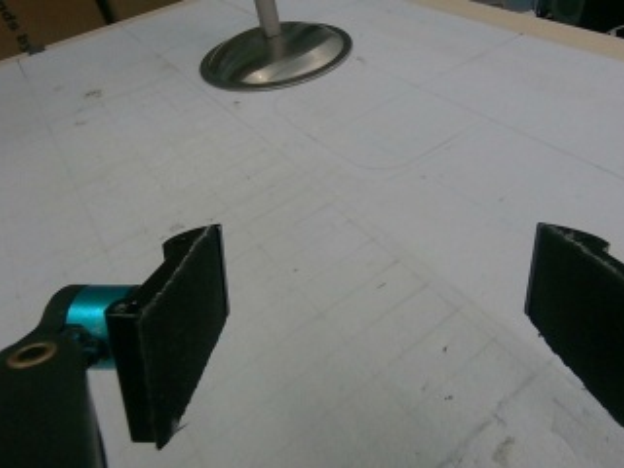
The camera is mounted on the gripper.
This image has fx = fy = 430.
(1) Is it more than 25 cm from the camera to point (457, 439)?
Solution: no
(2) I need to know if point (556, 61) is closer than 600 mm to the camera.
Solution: yes
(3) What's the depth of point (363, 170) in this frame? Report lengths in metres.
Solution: It's roughly 0.266 m from the lens.
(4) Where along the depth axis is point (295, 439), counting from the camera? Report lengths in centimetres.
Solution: I'd say 15.9 cm.
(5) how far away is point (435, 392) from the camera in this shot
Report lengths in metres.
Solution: Its depth is about 0.162 m.
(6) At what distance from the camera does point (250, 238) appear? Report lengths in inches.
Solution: About 9.4 in.
